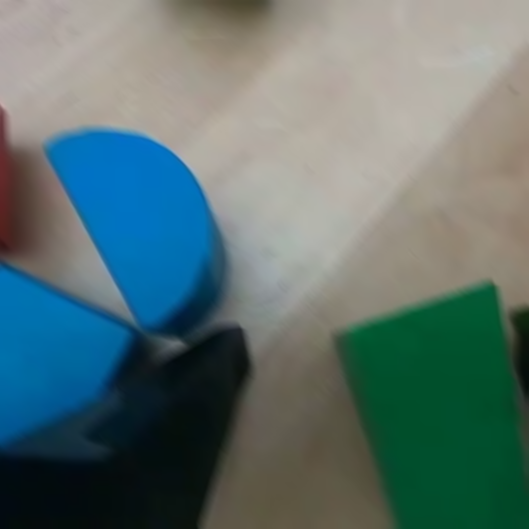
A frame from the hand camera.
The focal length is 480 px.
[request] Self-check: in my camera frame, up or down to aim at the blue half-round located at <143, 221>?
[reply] up
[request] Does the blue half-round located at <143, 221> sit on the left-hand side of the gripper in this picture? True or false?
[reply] true
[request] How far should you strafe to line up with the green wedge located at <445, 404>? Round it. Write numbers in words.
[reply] right by one centimetre
